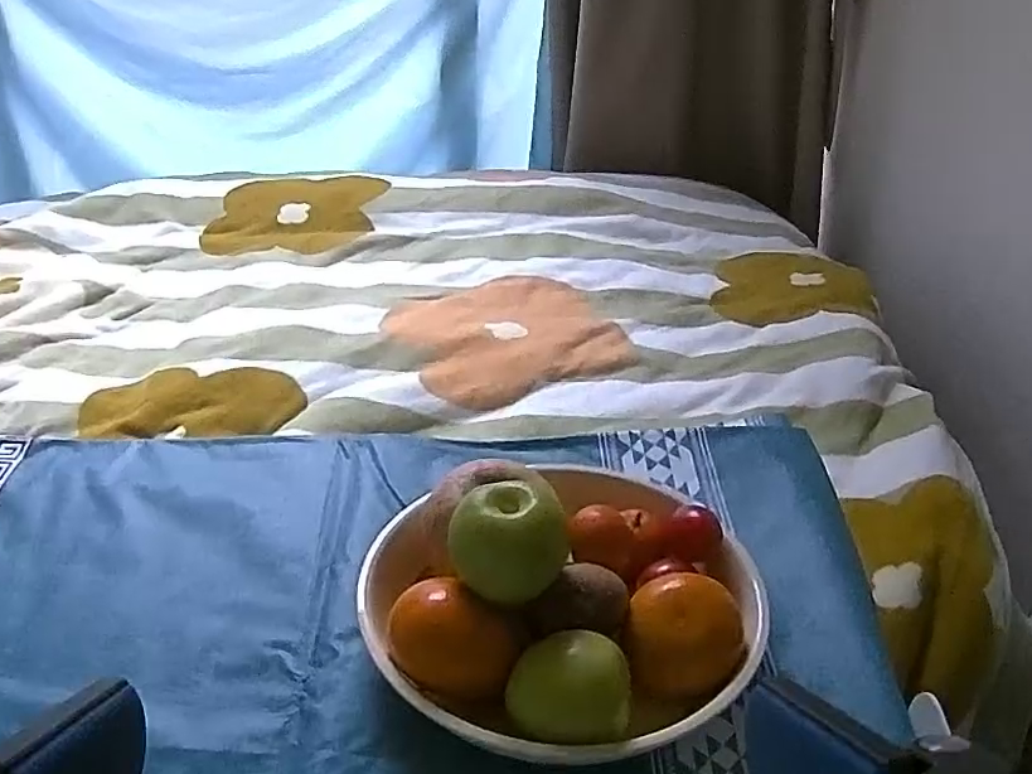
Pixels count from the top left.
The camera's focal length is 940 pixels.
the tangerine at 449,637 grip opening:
6.2 cm
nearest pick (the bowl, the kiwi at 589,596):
the kiwi
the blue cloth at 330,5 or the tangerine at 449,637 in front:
the tangerine
